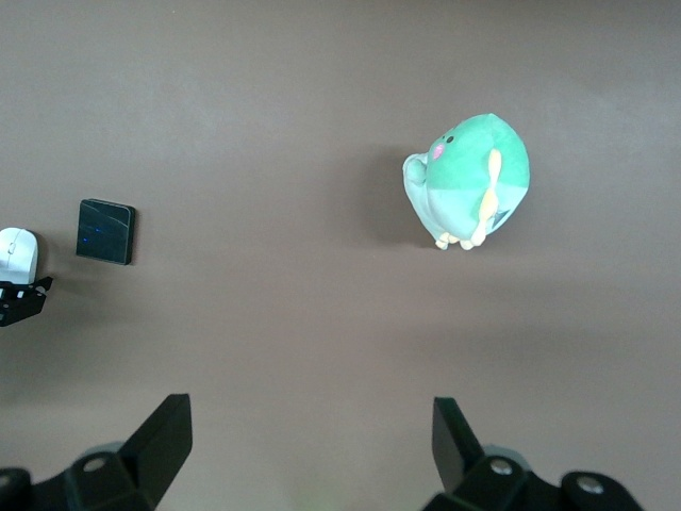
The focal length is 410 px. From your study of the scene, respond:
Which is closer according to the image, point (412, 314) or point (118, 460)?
point (118, 460)

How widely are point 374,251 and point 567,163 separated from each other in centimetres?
28.7

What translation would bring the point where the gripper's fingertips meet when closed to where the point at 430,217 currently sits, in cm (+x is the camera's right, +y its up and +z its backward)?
(11.8, 10.8, -34.3)

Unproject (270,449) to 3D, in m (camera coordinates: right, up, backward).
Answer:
(-0.112, -0.299, -0.636)

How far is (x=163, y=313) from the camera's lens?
0.609m

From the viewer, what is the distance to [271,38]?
0.543 meters

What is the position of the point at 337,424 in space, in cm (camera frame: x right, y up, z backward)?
(-0.8, -25.4, -62.5)

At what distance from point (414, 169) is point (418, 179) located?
0.043ft

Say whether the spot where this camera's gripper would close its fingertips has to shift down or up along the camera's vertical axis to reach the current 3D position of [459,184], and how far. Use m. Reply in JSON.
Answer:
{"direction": "up", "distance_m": 0.130}

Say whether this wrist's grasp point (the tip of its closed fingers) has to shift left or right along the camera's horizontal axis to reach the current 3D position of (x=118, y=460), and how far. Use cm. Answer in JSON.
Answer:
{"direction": "left", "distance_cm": 5.0}

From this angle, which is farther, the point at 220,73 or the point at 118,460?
the point at 220,73

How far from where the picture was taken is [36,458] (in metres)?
0.655

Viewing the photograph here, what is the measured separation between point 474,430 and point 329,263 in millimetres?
332

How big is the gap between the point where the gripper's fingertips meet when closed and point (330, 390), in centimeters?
47.4

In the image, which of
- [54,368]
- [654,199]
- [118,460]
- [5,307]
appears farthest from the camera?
[54,368]

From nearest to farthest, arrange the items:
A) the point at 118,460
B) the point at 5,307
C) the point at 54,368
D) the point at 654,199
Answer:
the point at 118,460 → the point at 5,307 → the point at 654,199 → the point at 54,368

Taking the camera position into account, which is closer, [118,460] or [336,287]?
[118,460]

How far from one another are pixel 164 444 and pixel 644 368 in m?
0.680

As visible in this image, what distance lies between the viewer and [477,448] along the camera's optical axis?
11.6 cm

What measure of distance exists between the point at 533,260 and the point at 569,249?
5.1cm

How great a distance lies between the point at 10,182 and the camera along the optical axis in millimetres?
585

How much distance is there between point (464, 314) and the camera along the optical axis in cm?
59.0

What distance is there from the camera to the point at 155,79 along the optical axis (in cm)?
55.6

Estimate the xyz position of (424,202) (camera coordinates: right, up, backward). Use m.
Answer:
(0.097, 0.065, -0.495)

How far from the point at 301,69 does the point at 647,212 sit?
0.506 m

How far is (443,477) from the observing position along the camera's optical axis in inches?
5.20

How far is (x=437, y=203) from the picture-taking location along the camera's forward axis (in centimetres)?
43.0
